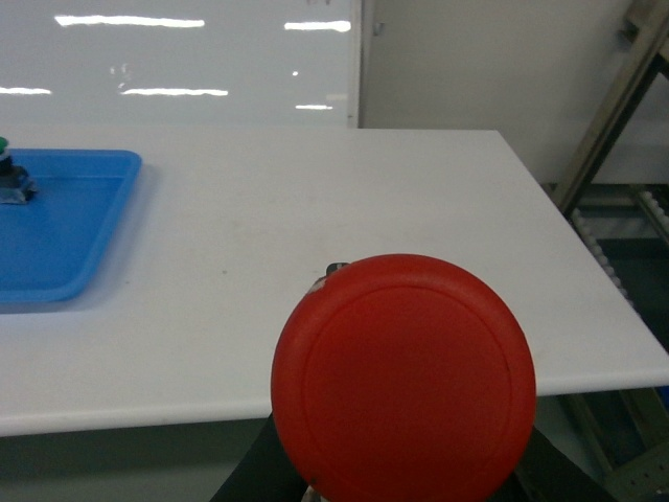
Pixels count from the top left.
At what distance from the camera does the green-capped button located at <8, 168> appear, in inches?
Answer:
The depth is 19.3in.
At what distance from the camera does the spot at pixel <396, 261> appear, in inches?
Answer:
The depth is 2.5in.
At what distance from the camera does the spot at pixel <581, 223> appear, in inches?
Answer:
The depth is 49.4in.
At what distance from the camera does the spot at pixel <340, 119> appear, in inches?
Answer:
The depth is 28.9in.
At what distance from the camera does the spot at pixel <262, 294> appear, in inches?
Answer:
The depth is 17.9in.
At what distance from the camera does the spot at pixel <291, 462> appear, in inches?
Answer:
The depth is 2.5in.
